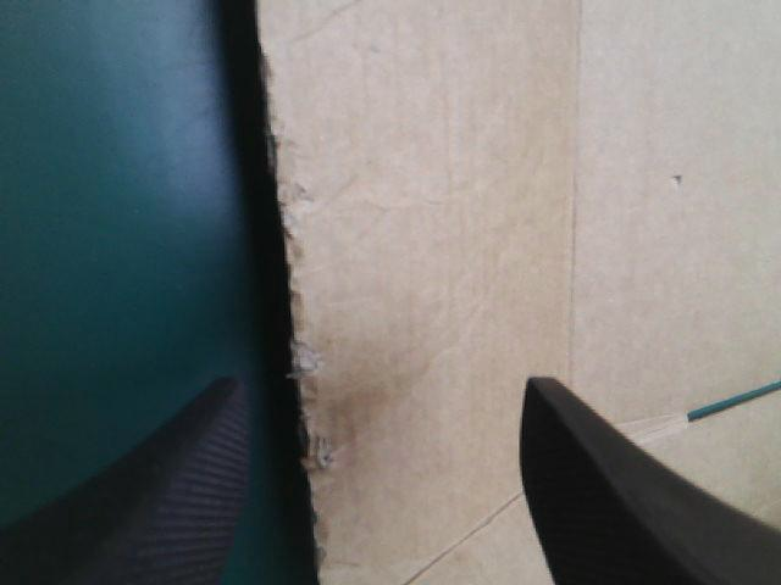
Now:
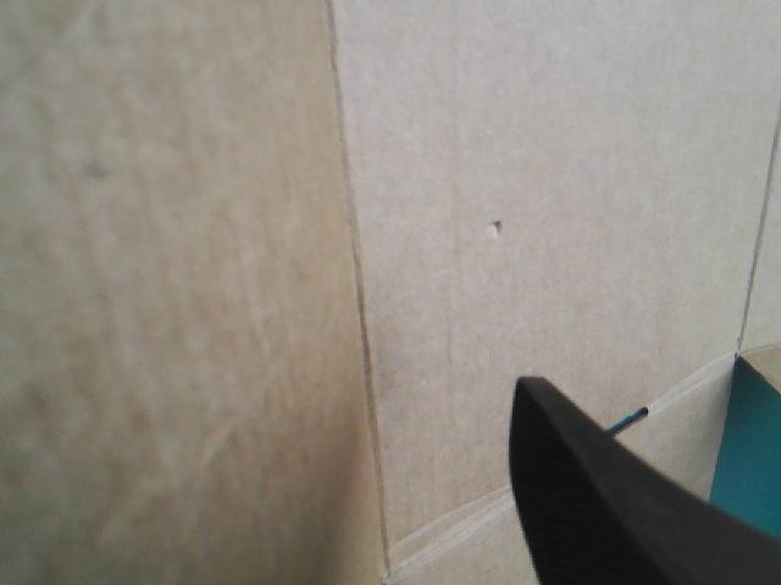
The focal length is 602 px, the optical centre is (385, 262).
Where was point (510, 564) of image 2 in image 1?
hidden
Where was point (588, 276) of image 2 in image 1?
[747, 237]
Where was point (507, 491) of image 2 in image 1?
[667, 419]
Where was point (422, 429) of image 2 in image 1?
[606, 340]
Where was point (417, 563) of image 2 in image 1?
hidden
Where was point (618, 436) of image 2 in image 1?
[765, 396]
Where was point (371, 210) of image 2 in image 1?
[588, 149]
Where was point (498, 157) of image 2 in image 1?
[683, 123]
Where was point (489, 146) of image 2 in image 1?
[677, 114]
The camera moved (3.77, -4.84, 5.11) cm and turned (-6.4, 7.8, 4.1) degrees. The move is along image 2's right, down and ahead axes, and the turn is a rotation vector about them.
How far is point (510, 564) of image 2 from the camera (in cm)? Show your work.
In image 1: hidden, so can't triangulate
Depth by eye: about 20.9 cm
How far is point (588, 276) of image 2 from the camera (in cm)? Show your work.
In image 1: (747, 237)
Lens distortion: small
Corrected for the turn = (747, 237) rotated by (6.4, -7.8, -4.1) degrees = (642, 151)
Shift in y = 151 - 276 = -125 px
Pixels from centre = 151 - 262 = -111 px
Depth = (focal length * move down - pixels from centre * move ahead) / shift = (602 * (-4.84) - (-111) * 5.11) / (-125) = (-2913.68 - (-567.21)) / (-125) = -2346.47 / (-125) = 18.8 cm
